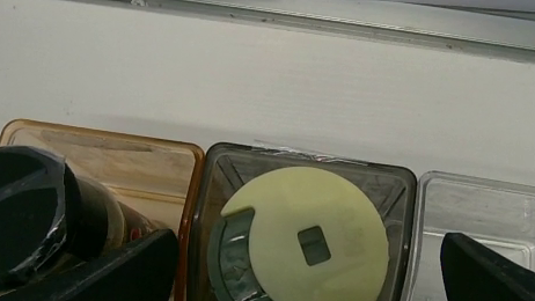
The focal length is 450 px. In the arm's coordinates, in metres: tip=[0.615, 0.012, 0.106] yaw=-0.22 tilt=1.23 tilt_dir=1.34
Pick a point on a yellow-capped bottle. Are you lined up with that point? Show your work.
Yellow-capped bottle: at (299, 259)
Spot straight below the gripper: (308, 242)
Error right in the image ≈ -0.002 m
Error up in the image ≈ -0.013 m
Image right, in the arm's axes = (cos(yaw), sin(yaw)) = (cos(-0.22), sin(-0.22)) = (0.976, -0.218)
Image up, in the arm's axes = (-sin(yaw), cos(yaw)) = (0.218, 0.976)
Move = error right × image right + error up × image up = -0.002 × (0.976, -0.218) + (-0.013) × (0.218, 0.976) = (-0.005, -0.012) m
Goal = tip + move = (0.615, 0.012) + (-0.005, -0.012) = (0.610, 0.000) m
Distance to move = √((-0.005)² + (-0.012)²) = 0.013 m
Lined up (within 0.02 m)? 0.013 < 0.02, so yes
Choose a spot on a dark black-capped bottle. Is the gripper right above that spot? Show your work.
Dark black-capped bottle: at (12, 217)
Spot straight below the gripper: (308, 242)
Error right in the image ≈ -0.080 m
Error up in the image ≈ -0.001 m
Image right, in the arm's axes = (cos(yaw), sin(yaw)) = (cos(-0.22), sin(-0.22)) = (0.976, -0.218)
Image up, in the arm's axes = (-sin(yaw), cos(yaw)) = (0.218, 0.976)
Move = error right × image right + error up × image up = -0.080 × (0.976, -0.218) + (-0.001) × (0.218, 0.976) = (-0.078, 0.016) m
Goal = tip + move = (0.615, 0.012) + (-0.078, 0.016) = (0.537, 0.028) m
Distance to move = √((-0.078)² + 0.016²) = 0.080 m
Lined up (within 0.02 m)? 0.080 ≥ 0.02, so no
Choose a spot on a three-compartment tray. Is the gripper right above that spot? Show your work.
Three-compartment tray: at (197, 183)
Spot straight below the gripper: (308, 242)
Error right in the image ≈ -0.041 m
Error up in the image ≈ 0.025 m
Image right, in the arm's axes = (cos(yaw), sin(yaw)) = (cos(-0.22), sin(-0.22)) = (0.976, -0.218)
Image up, in the arm's axes = (-sin(yaw), cos(yaw)) = (0.218, 0.976)
Move = error right × image right + error up × image up = -0.041 × (0.976, -0.218) + 0.025 × (0.218, 0.976) = (-0.035, 0.033) m
Goal = tip + move = (0.615, 0.012) + (-0.035, 0.033) = (0.580, 0.045) m
Distance to move = √((-0.035)² + 0.033²) = 0.048 m
Lined up (within 0.02 m)? 0.048 ≥ 0.02, so no
